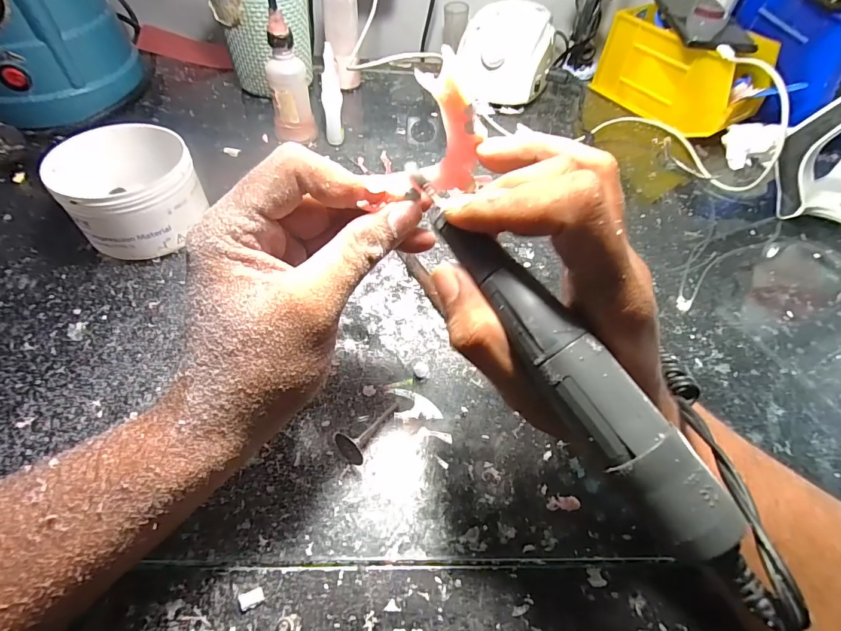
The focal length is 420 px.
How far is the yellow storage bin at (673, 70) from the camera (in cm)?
49.6
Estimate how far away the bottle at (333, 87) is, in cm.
40.5
